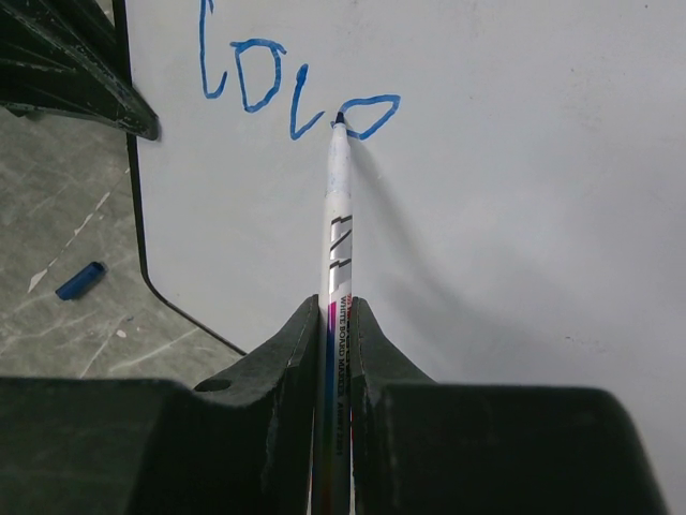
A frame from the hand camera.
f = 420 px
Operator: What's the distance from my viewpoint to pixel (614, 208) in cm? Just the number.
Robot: 13.0
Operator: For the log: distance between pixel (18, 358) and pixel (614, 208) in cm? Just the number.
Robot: 43.7
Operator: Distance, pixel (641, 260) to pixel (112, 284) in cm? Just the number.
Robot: 35.8
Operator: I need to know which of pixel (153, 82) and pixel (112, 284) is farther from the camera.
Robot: pixel (112, 284)
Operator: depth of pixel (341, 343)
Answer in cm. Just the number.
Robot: 11.9
